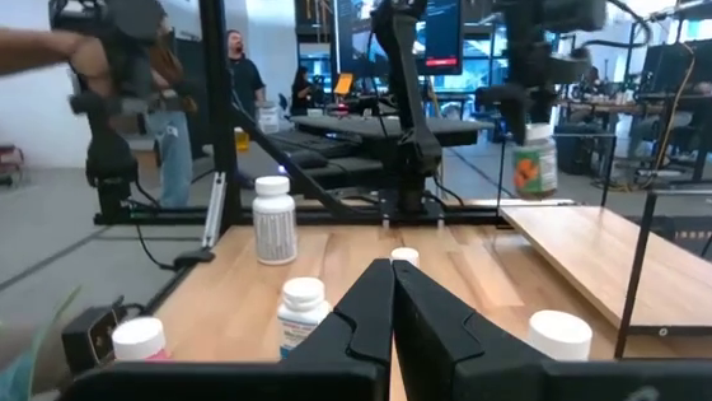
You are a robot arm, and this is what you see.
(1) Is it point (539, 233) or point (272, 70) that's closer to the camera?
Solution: Point (539, 233)
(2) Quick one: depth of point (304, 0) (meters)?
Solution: Approx. 4.87 m
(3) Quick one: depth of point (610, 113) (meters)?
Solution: Approx. 4.04 m
